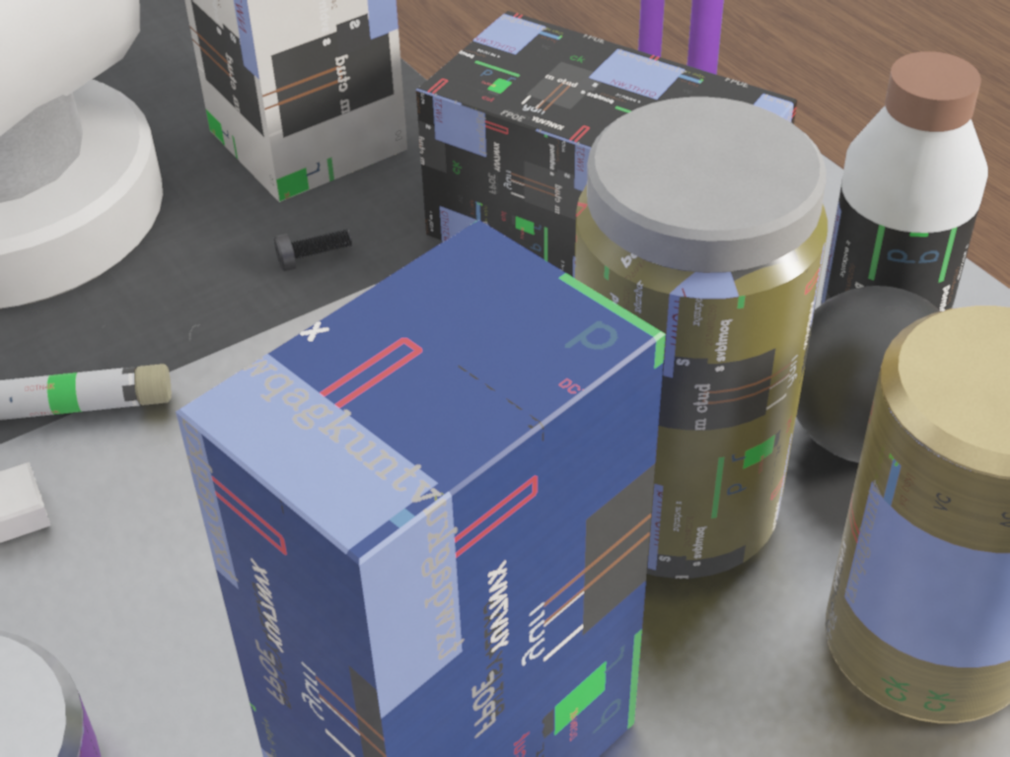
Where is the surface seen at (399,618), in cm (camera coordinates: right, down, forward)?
(-2.3, 5.2, 31.8)

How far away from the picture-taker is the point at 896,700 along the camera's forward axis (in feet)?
1.485

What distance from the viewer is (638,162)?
41.7 cm

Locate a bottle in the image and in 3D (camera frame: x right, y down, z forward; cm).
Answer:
(911, 185), at (14.1, -6.7, 50.8)

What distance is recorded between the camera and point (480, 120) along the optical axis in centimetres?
57.4

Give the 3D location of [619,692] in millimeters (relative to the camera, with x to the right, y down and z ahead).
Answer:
(34, 94, 437)

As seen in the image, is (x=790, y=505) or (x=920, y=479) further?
(x=790, y=505)

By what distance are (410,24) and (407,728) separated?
5.530 ft

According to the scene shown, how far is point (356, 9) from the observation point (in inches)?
24.27

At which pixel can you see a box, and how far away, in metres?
(439, 514), 0.308 metres

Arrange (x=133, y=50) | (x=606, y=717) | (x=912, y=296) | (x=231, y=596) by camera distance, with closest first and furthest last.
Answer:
(x=231, y=596) → (x=606, y=717) → (x=912, y=296) → (x=133, y=50)

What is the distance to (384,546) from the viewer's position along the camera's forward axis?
299mm

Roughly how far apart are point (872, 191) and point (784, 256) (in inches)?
4.79

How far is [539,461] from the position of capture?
1.079 feet

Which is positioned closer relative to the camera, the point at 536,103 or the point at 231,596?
the point at 231,596

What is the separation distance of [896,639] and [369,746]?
0.560 ft

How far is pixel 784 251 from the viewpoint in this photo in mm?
405

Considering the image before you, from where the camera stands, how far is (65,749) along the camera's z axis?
16.48 inches

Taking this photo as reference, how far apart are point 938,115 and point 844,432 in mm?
112
